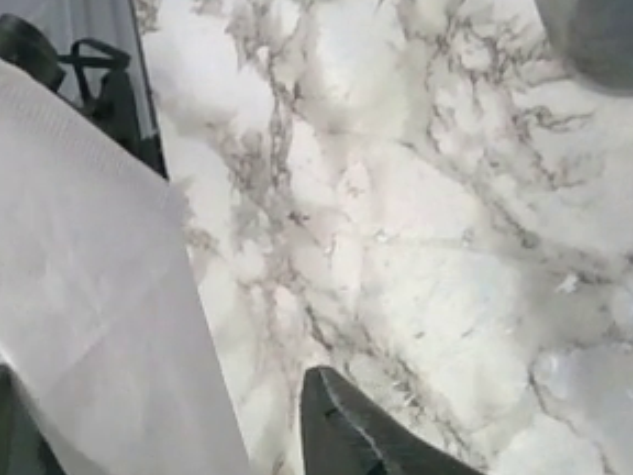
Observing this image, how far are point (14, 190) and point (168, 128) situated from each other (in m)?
0.43

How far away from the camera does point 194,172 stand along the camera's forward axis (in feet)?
1.75

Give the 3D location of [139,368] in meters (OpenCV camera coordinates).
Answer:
(-0.032, 0.023, 0.151)

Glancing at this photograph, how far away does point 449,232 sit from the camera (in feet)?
1.30

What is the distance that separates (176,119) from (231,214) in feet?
0.37

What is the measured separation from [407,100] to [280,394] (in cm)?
16.3

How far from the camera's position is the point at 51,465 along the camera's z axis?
482 millimetres

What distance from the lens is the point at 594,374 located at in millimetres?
329

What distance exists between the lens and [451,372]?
0.36 meters

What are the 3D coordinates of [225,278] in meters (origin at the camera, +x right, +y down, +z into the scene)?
(-0.051, 0.022, 0.472)

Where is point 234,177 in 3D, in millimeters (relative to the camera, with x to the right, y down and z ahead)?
(-49, -35, 507)

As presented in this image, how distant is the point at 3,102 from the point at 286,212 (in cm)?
30.3

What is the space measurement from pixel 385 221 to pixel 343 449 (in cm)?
31.8

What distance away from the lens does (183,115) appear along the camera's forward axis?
1.868 ft

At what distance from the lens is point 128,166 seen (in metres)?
0.19

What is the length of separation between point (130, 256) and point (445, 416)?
219mm

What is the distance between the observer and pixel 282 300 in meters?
0.44

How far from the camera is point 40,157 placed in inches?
6.48
